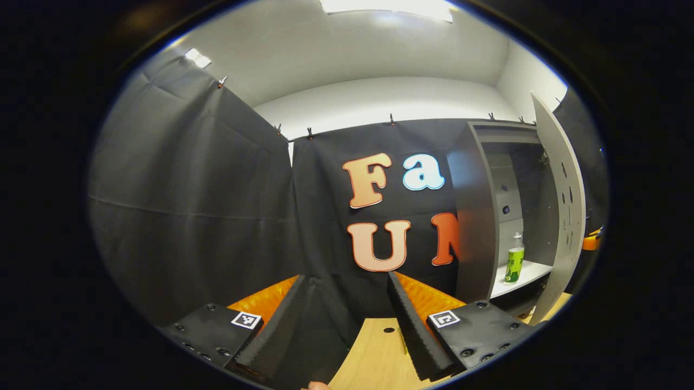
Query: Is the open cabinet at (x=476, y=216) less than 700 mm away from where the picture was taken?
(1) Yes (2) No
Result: 1
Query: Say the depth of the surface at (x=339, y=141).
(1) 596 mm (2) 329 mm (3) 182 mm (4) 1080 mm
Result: 4
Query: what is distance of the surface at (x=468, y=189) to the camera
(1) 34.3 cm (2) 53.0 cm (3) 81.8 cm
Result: 2
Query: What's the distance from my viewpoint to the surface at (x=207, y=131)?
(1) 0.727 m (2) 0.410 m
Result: 2
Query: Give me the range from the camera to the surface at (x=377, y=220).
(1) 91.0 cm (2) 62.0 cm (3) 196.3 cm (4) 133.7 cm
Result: 1
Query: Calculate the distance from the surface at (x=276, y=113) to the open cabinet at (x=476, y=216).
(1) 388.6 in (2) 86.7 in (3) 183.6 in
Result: 2
